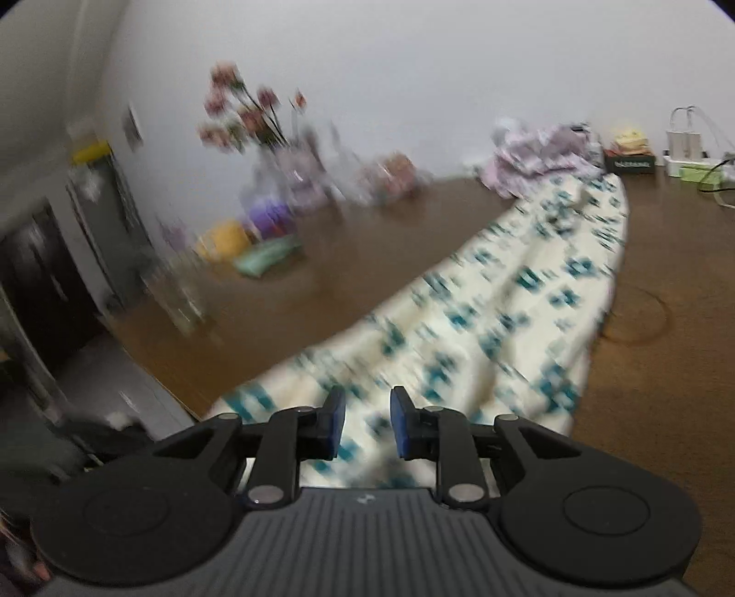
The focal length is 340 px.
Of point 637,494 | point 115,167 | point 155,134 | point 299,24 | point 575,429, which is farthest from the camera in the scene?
point 115,167

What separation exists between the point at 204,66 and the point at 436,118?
3.773ft

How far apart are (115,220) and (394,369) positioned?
3.264 metres

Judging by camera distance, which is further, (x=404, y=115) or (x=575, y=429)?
(x=404, y=115)

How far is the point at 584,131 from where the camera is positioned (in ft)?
1.708

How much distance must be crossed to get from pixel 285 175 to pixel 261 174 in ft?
1.113

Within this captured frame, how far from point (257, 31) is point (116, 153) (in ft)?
7.699

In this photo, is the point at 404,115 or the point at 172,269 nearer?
the point at 172,269

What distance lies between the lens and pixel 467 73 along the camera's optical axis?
65.6 centimetres

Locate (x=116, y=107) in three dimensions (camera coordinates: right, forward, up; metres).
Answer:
(-2.034, 1.778, 1.645)

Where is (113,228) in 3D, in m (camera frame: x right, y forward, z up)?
(-2.320, 2.365, 0.769)

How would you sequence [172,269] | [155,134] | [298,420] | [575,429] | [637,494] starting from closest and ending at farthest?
[637,494], [298,420], [575,429], [172,269], [155,134]

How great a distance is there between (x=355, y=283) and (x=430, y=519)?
0.374 metres

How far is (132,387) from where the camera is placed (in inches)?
79.06

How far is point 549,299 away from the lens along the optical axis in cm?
24.2

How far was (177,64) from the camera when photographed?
46.74 inches

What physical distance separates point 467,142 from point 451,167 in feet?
0.293

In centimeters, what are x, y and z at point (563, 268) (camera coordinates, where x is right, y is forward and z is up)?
(17.3, 27.1, 4.0)

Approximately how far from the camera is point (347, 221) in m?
0.733

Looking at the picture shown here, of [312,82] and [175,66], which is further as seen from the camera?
[175,66]

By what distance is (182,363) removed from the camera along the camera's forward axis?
38.5cm

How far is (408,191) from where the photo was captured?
2.613 feet

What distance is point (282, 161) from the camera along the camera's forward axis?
104.2cm
